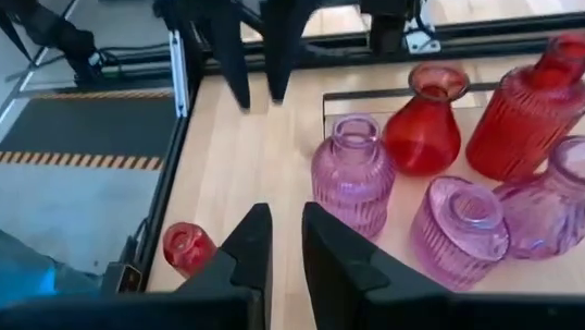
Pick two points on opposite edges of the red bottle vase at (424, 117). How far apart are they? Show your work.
Physical size ≈ 10.7 cm
Opposite edges: (416, 176), (432, 63)
Apparent size = √((432 - 416)² + (176 - 63)²) = 114 px
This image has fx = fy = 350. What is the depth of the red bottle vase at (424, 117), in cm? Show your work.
Distance from the camera = focal length · physical size / apparent size = 350 · 10.7 / 114 = 32.9 cm
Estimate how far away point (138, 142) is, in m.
1.755
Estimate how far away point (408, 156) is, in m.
0.329
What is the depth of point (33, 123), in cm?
200.1
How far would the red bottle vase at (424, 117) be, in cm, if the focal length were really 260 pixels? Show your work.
Distance from the camera = focal length · physical size / apparent size = 260 · 10.7 / 114 = 24.4 cm
